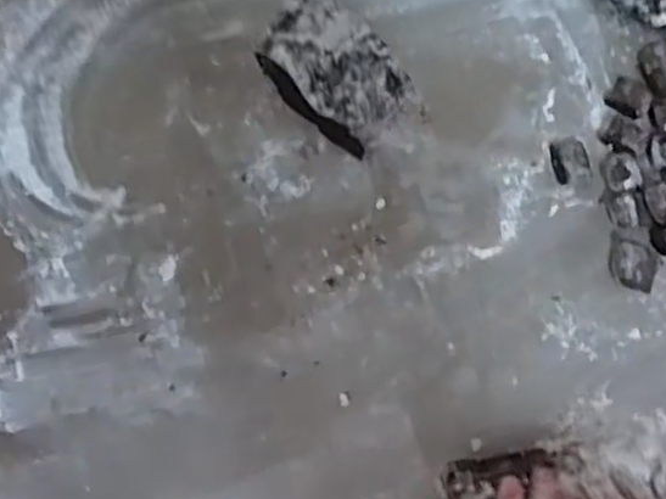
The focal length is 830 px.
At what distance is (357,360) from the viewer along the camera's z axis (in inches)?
24.58

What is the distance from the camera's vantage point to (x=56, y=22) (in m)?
0.722

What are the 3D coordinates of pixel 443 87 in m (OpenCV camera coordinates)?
(0.094, -0.136, 0.673)

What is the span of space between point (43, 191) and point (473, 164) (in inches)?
13.56

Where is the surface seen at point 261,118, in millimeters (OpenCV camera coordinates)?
(-57, -108, 681)

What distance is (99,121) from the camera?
69.6 centimetres

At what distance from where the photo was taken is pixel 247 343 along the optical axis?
636 millimetres

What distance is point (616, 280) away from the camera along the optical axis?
0.622 metres

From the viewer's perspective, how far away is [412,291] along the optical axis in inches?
24.85

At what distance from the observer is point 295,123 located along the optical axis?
67.6 centimetres

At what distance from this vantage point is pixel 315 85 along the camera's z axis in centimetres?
63.2

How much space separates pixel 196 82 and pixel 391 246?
0.218 m

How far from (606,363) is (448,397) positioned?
4.77 inches

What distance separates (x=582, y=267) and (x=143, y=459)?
353 millimetres

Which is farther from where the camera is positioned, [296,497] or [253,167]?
[253,167]

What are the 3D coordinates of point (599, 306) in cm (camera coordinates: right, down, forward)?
(20.5, 4.3, 61.9)

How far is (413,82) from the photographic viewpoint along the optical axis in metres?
0.674

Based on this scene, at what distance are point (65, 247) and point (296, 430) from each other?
232 mm

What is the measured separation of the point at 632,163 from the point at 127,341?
408 millimetres
